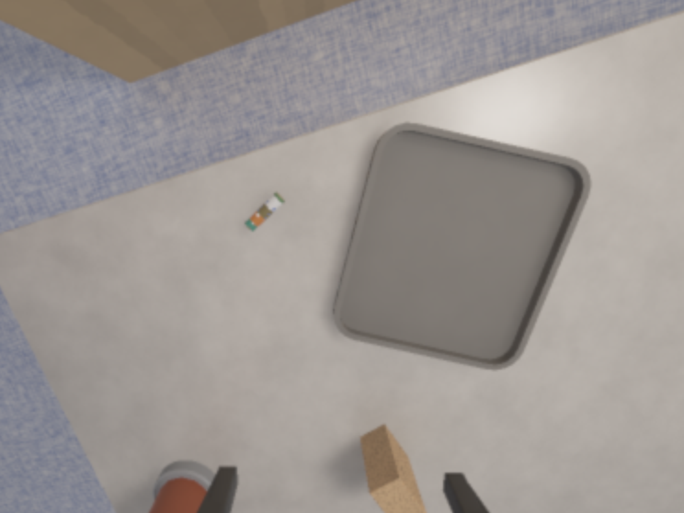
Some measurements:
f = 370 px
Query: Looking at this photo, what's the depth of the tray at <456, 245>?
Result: 0.439 meters.
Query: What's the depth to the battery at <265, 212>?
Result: 0.403 meters.
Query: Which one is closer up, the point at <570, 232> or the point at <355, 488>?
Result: The point at <570, 232>.
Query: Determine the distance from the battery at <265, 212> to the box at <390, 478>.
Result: 0.320 meters.
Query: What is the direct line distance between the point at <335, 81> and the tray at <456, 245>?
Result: 0.764 meters.
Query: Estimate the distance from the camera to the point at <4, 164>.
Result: 0.996 meters.
